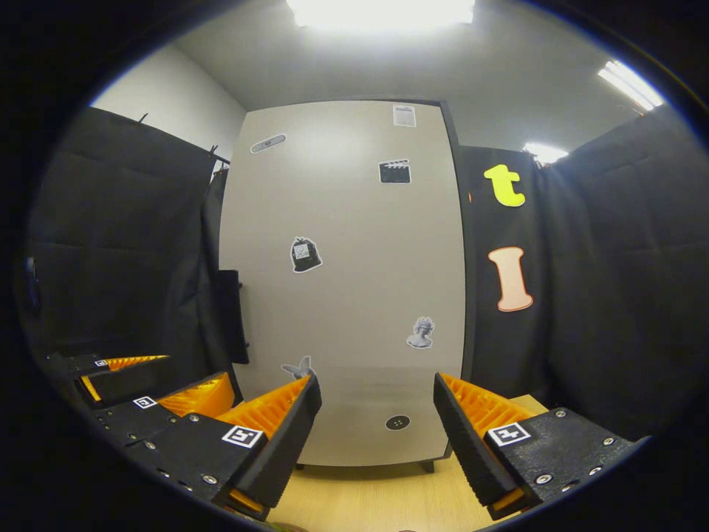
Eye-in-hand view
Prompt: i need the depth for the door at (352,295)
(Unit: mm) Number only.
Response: 328

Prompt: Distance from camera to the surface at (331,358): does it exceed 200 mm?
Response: Yes

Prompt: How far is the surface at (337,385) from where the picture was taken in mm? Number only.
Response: 323

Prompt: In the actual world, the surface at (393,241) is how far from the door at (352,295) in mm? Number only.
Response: 103

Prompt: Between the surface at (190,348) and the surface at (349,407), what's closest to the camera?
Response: surface at (349,407)

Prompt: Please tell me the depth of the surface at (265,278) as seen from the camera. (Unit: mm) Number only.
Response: 335

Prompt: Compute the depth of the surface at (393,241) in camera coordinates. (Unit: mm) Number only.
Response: 326

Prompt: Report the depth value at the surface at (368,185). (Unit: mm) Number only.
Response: 331

